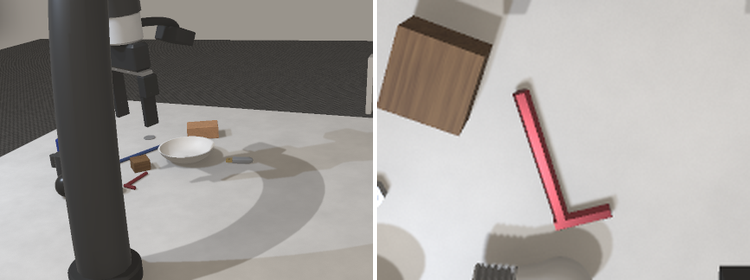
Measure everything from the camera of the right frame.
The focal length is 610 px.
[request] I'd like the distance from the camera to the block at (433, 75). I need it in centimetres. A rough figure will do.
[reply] 21 cm from the camera.
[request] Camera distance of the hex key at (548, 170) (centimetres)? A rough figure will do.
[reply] Its depth is about 24 cm.
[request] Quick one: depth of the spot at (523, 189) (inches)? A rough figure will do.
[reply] Its depth is about 10 in.
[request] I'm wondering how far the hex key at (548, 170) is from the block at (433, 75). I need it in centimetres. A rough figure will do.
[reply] My estimate is 6 cm.
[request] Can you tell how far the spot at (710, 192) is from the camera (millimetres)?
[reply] I'd estimate 245 mm.
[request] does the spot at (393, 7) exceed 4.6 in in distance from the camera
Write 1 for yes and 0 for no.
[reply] 1
